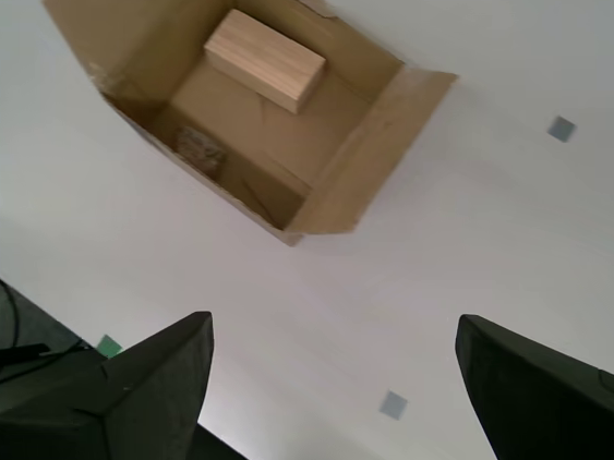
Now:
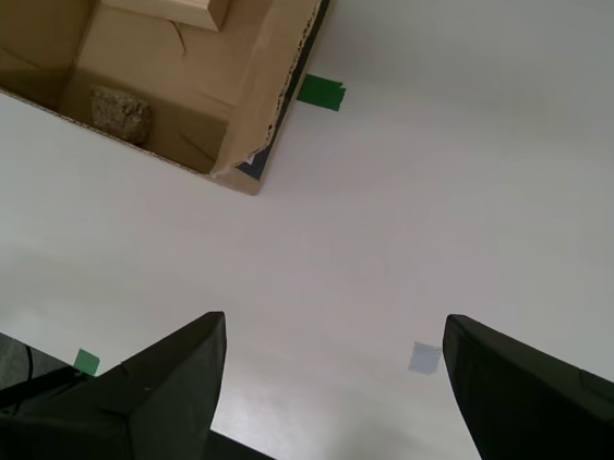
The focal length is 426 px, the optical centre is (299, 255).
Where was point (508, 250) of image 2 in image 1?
hidden
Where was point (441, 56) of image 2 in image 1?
[454, 182]
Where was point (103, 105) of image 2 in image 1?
[189, 142]
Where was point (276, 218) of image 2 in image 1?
[303, 269]
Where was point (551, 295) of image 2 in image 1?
hidden
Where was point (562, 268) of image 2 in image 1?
hidden
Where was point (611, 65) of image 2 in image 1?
[565, 225]
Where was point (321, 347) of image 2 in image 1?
[314, 379]
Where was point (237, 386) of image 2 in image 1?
[237, 396]
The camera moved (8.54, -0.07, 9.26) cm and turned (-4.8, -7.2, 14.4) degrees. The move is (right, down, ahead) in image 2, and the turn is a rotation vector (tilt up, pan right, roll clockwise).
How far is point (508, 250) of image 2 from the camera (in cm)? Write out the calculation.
Same point in image 1: hidden, so can't triangulate
Depth ≈ 35.8 cm
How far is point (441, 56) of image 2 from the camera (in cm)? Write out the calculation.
Same point in image 1: (454, 182)
Lens distortion: small
Corrected for the turn = (454, 182) rotated by (4.8, 7.2, -14.4) degrees = (492, 94)
Disparity in x = 492 - 441 = 51 px
Pixels from centre = 492 - 299 = 193 px
Depth = (focal length · move right - pixels from centre · move ahead) / disparity = (426 · 8.54 - 193 · 9.26) / 51 = (3638.04 - 1787.18) / 51 = 1850.86 / 51 = 36.3 cm
